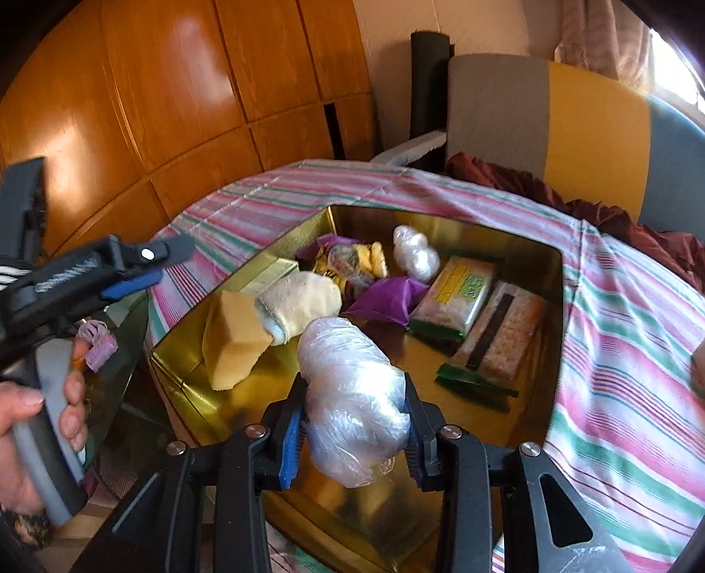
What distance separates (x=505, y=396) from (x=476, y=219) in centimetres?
23.6

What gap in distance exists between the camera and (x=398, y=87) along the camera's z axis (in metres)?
0.972

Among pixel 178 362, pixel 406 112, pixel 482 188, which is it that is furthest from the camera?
pixel 406 112

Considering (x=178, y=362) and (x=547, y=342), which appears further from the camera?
(x=178, y=362)

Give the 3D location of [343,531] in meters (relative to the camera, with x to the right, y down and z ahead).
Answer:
(-0.005, 0.136, 0.124)

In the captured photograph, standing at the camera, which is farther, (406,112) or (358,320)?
(406,112)

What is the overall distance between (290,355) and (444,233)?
0.193 metres

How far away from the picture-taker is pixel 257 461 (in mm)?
68

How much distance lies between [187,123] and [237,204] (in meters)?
0.379

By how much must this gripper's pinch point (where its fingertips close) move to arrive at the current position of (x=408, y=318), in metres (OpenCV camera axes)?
(0.043, -0.029, 0.076)

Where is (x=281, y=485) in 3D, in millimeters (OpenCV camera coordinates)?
(-20, 50, 63)

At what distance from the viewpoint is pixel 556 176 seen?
606 millimetres

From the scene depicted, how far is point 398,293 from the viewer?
0.215 meters

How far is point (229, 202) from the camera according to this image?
580 millimetres

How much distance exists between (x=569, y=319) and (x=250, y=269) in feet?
1.041

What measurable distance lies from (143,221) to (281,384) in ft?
2.375

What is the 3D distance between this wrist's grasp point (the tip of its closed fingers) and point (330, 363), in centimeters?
3.3

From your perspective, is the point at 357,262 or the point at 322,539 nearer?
the point at 322,539

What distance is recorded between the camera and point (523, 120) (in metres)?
0.582

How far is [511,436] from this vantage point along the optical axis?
0.146m

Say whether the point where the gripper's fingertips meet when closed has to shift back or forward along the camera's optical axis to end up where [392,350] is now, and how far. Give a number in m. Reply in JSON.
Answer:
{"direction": "forward", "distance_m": 0.090}

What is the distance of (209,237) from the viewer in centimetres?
45.4

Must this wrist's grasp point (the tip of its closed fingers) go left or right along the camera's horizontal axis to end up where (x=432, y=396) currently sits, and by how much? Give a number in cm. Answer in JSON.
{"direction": "right", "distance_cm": 5.8}

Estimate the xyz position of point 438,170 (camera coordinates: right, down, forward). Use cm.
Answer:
(32.7, -51.6, 88.4)

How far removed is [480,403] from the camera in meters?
0.171

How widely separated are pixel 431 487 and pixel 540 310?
0.179 meters

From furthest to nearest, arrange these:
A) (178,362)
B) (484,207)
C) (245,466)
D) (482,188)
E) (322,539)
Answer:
(482,188) → (484,207) → (178,362) → (322,539) → (245,466)
